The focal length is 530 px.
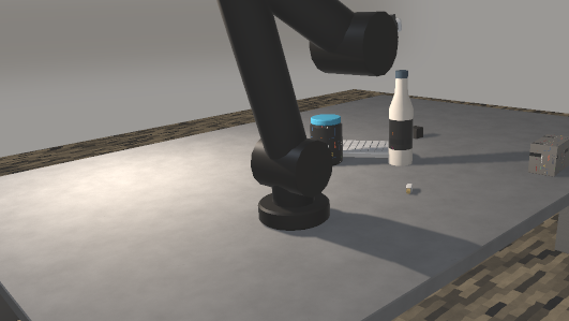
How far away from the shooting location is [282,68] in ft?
2.90

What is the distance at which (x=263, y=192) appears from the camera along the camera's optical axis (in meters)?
1.18

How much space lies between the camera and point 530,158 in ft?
3.92

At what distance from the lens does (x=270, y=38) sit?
0.85m

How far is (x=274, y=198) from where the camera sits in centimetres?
99.6

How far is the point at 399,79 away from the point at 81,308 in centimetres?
86.5

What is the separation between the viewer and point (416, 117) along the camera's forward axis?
1.85 m

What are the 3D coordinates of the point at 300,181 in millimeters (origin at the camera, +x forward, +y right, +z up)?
(935, 29, -38)

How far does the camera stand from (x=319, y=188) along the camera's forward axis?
3.208ft

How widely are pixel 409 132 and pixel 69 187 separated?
83.4cm

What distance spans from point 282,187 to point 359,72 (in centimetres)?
24.9

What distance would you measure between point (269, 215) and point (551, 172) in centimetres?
66.8

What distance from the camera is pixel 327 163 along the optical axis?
983 mm

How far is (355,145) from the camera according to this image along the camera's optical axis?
146.0 centimetres

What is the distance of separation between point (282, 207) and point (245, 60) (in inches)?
11.04

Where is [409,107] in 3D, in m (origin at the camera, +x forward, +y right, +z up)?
(1.278, 0.306, 0.128)

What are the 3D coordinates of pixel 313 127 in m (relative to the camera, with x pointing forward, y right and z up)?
(1.326, 0.074, 0.083)
